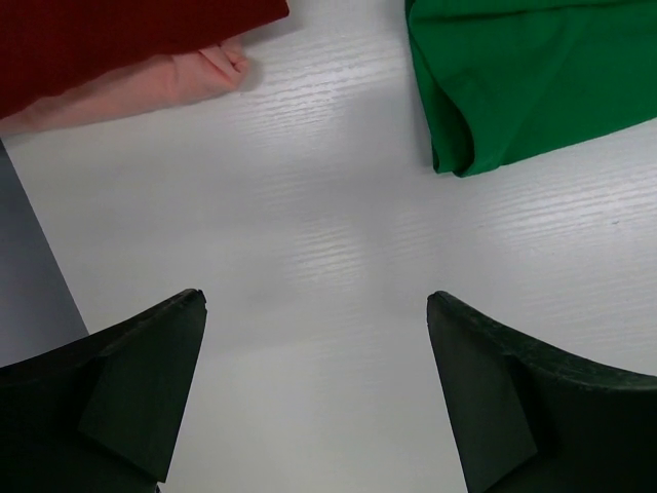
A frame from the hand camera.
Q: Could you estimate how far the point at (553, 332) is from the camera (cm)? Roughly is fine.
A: Roughly 26cm
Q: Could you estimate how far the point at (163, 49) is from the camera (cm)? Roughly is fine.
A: Roughly 19cm
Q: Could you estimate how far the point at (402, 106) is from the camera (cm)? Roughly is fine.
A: Roughly 23cm
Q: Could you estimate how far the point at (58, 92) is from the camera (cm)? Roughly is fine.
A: Roughly 19cm
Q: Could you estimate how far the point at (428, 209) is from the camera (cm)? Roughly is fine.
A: Roughly 24cm
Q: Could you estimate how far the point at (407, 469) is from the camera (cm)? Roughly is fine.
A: Roughly 31cm
